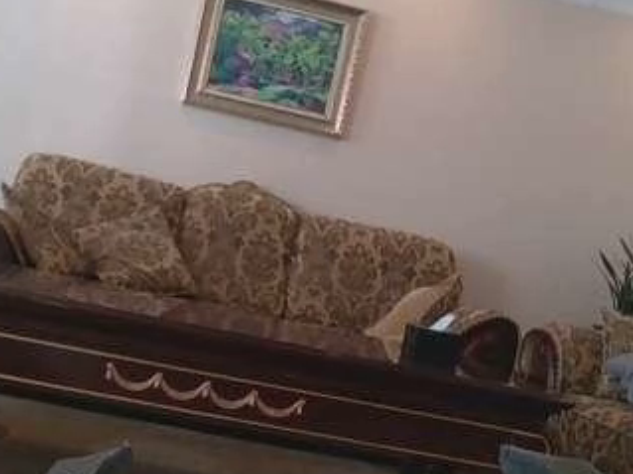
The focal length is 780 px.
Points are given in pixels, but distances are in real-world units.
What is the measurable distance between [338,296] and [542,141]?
139.3 centimetres

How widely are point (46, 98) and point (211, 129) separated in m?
0.800

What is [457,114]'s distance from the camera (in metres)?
3.991

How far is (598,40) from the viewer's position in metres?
4.113

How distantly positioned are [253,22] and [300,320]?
1.498 metres

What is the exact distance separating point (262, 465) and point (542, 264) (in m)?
2.044

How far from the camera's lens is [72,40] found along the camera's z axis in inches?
146.95

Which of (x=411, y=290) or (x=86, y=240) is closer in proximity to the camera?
(x=86, y=240)

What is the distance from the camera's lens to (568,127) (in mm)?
4066

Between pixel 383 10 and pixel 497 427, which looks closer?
pixel 497 427

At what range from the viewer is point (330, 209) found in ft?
12.771

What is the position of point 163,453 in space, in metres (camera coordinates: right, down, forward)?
(-0.498, 0.705, 2.474)

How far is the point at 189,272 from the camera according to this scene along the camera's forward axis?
3.443 metres

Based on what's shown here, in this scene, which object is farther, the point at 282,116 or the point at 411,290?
the point at 282,116

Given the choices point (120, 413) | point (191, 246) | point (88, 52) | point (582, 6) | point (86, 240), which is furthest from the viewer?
point (582, 6)

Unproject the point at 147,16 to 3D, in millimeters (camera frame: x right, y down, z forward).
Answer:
(-818, -1064, 3787)

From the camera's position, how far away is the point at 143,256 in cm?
323.0

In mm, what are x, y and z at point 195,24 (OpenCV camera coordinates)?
(-592, -1030, 3820)

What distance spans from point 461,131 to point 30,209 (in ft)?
6.996

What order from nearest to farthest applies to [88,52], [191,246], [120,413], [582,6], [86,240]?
[120,413], [86,240], [191,246], [88,52], [582,6]

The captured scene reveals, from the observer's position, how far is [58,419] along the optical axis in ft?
8.622

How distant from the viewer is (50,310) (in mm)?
1669

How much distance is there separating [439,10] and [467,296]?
1443 mm
